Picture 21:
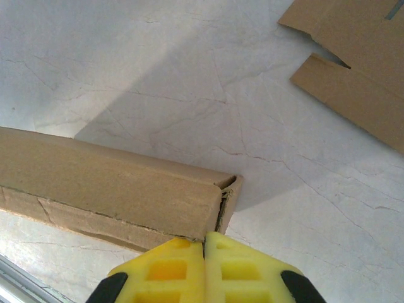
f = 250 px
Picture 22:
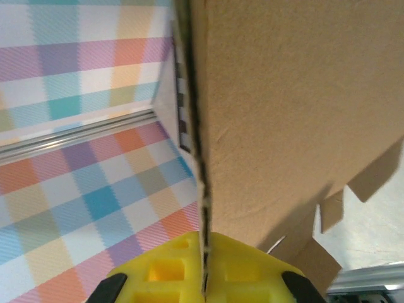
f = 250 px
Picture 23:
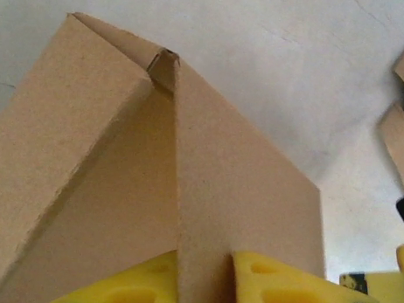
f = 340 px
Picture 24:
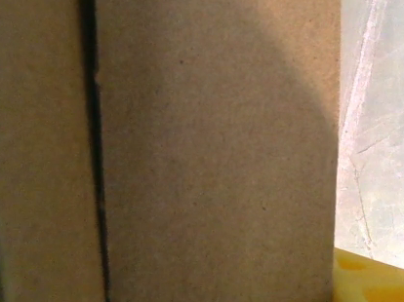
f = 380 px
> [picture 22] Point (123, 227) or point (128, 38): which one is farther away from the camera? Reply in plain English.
Of point (123, 227) and point (128, 38), the more remote from the camera is point (123, 227).
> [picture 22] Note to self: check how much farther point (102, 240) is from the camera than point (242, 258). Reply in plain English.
The range offset of point (102, 240) beyond point (242, 258) is 630 mm.
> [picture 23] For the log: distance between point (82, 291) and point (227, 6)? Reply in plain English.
Measured point to point, point (82, 291) and point (227, 6) are 154 mm apart.
